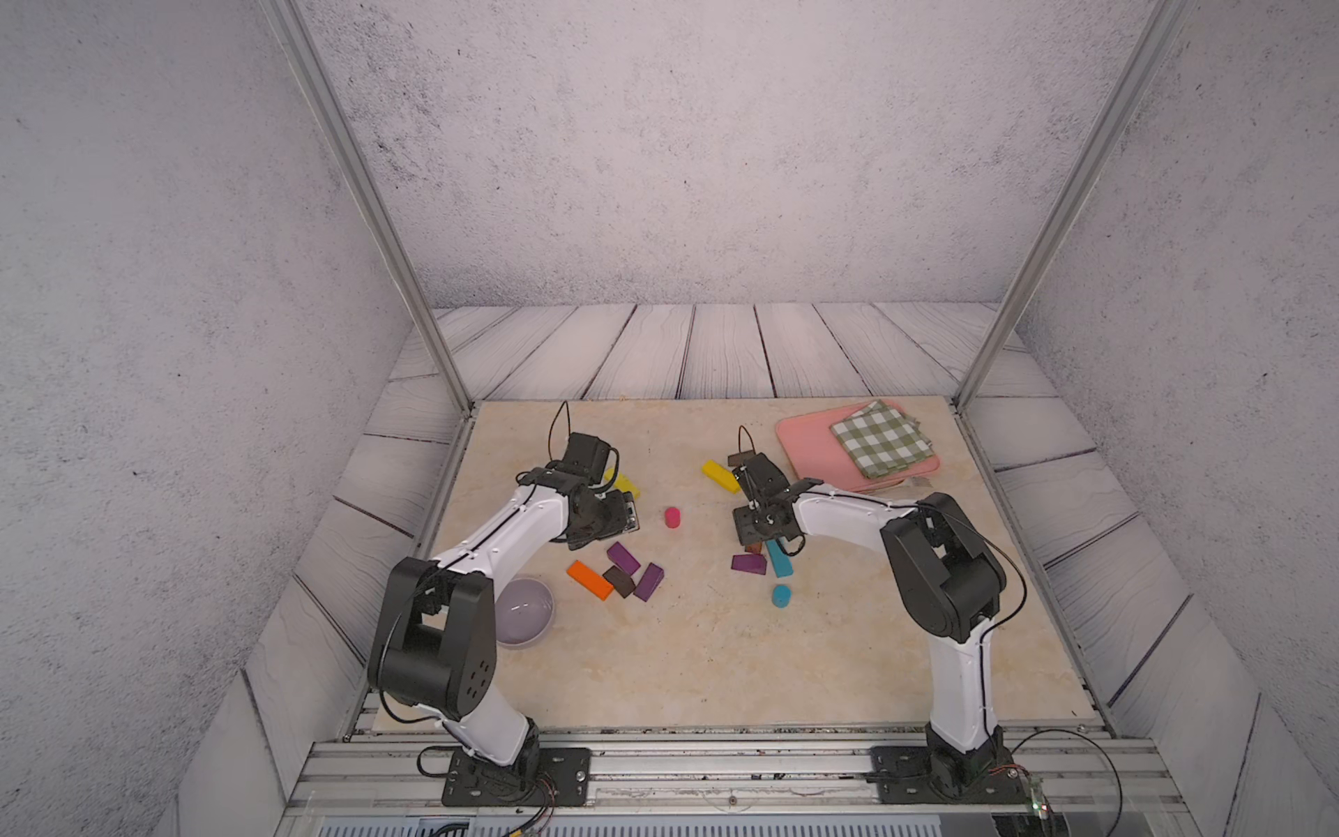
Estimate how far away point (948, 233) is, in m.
0.968
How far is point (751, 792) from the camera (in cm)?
73.8
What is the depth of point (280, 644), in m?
0.712
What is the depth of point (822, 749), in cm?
77.8
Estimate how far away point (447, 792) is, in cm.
73.7
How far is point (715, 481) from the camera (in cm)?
108.6
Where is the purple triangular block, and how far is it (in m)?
(621, 556), 0.973 m
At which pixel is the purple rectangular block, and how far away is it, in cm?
(651, 579), 93.6 cm
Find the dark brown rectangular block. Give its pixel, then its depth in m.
(621, 583), 0.932 m
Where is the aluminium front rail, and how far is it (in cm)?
(1088, 778), 75.5 cm
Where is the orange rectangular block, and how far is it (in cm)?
(579, 570), 96.0 cm
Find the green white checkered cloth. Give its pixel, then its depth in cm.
(883, 441), 113.9 cm
